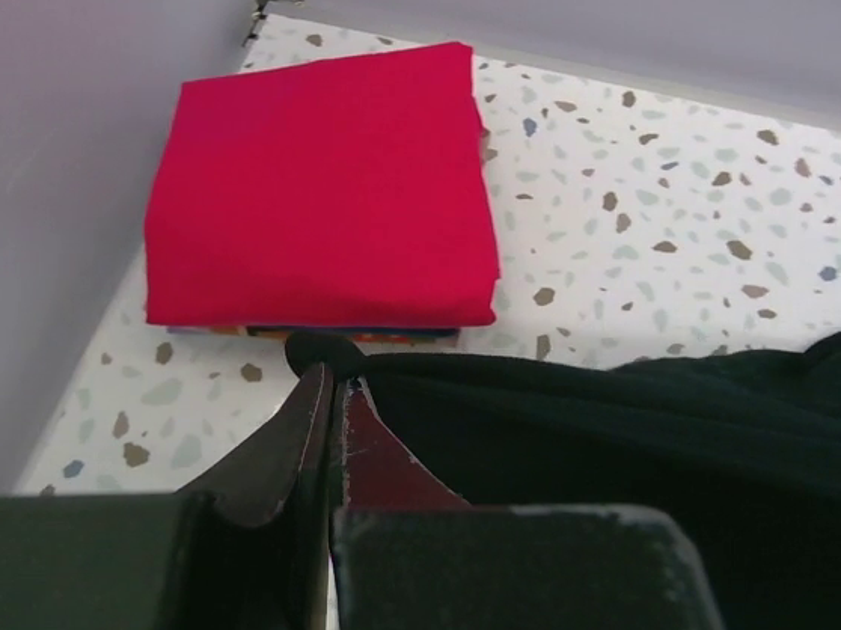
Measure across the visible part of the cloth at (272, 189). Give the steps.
Physical size ~ 22.5 cm
Opposite edges: (153, 192), (483, 185)
Size in the image = sqrt((483 - 153)**2 + (192 - 185)**2) = 330 px
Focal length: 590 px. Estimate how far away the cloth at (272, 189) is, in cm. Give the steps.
Depth = focal length * physical size / size in the image = 590 * 22.5 / 330 = 40.2 cm
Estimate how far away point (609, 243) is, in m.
0.50
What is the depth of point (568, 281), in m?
0.49
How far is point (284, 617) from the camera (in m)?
0.06
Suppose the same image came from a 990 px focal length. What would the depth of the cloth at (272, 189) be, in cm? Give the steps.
Depth = focal length * physical size / size in the image = 990 * 22.5 / 330 = 67.5 cm
